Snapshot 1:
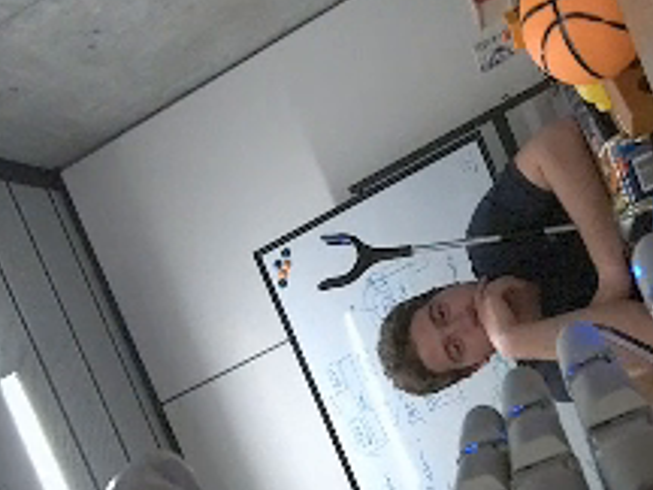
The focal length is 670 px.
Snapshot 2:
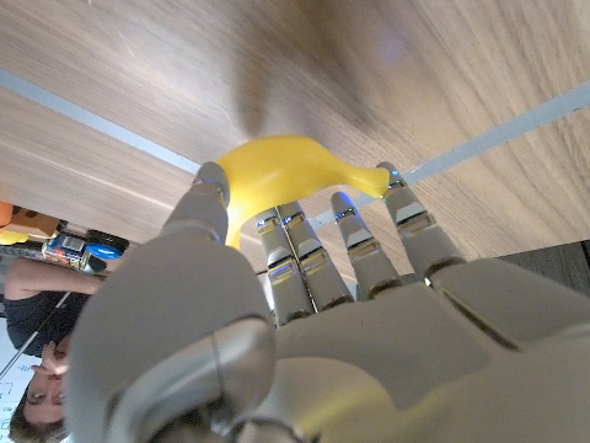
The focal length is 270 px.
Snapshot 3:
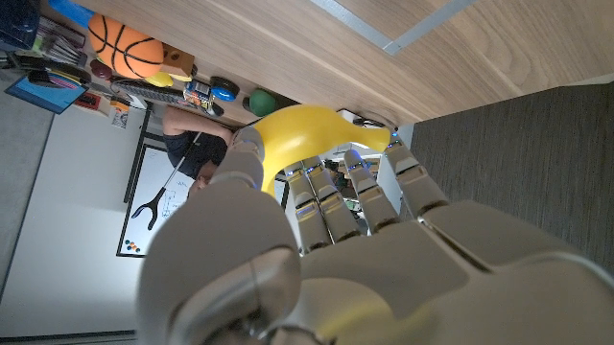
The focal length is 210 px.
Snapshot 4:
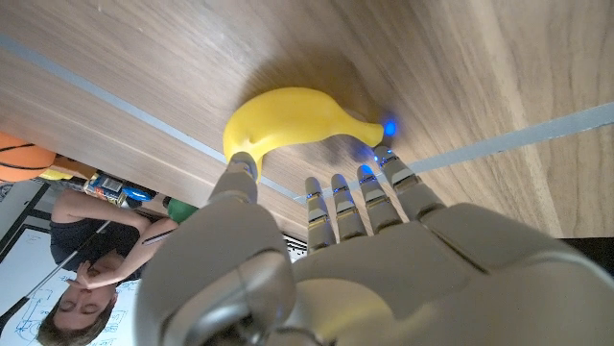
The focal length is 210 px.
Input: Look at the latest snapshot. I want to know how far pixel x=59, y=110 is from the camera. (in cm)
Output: 23 centimeters.
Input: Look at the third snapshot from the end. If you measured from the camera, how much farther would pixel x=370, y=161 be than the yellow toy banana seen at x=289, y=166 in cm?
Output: 9 centimeters.
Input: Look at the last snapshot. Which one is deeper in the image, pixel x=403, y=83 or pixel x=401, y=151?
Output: Pixel x=401, y=151.
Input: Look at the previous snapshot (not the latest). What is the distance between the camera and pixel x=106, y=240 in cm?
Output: 175 centimeters.
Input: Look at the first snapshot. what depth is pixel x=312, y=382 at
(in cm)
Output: 217 centimeters.
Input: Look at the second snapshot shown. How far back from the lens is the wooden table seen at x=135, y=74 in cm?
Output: 18 centimeters.
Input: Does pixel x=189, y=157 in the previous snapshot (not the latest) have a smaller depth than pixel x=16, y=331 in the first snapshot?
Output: Yes.
